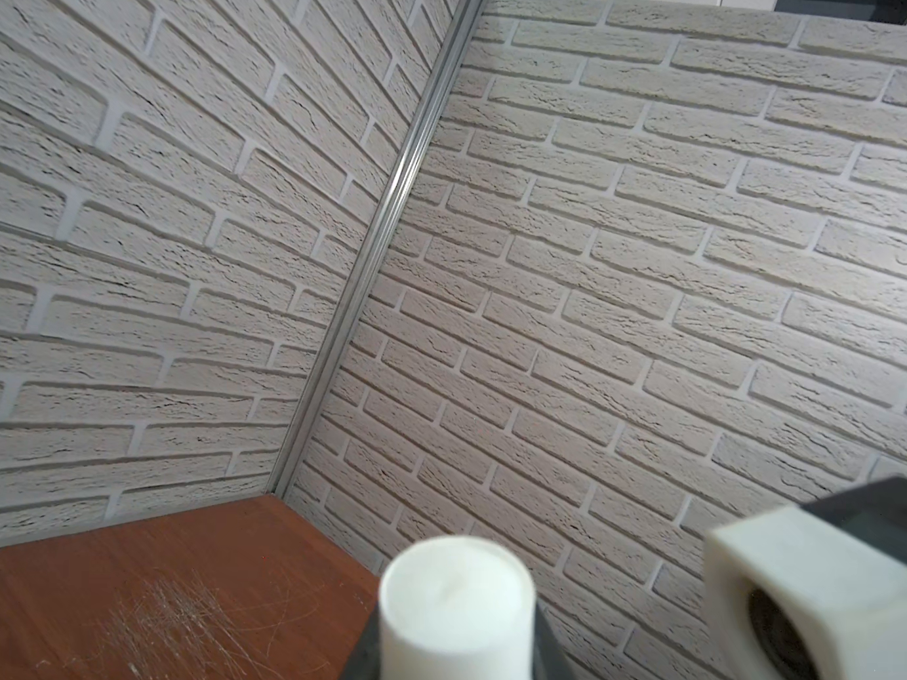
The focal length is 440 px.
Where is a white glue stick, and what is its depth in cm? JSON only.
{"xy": [457, 585], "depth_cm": 6.9}
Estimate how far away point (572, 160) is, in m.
0.696
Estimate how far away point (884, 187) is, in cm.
54.3
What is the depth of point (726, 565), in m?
0.096
